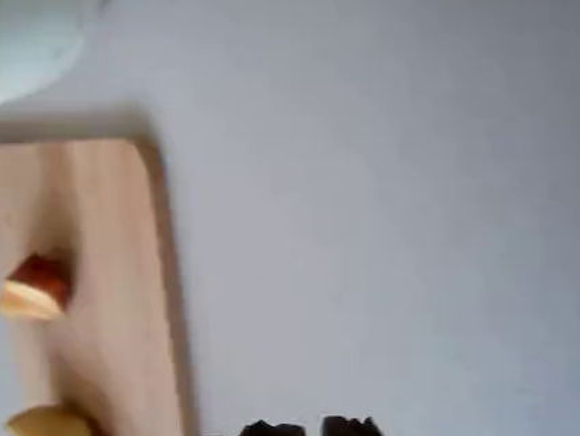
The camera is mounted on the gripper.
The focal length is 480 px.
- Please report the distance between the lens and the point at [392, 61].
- 13.5 cm
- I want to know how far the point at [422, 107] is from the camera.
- 13.5 cm
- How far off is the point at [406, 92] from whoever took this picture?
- 13.5 cm
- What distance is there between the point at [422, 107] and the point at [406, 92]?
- 0.6 cm
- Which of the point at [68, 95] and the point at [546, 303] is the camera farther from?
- the point at [68, 95]
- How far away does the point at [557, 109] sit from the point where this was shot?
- 12.1 cm
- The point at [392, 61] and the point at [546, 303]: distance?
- 7.3 cm
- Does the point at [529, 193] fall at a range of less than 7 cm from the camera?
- nope
